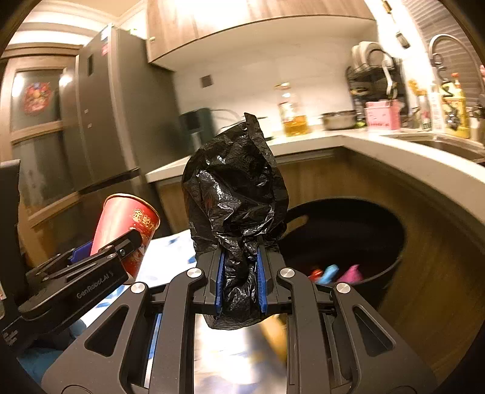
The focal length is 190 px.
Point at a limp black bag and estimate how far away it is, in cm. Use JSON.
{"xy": [236, 194], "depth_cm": 11.0}
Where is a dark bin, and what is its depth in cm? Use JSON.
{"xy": [357, 242], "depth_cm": 31.2}
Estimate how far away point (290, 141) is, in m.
0.722
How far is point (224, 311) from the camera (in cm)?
8.7
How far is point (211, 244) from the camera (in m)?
0.111
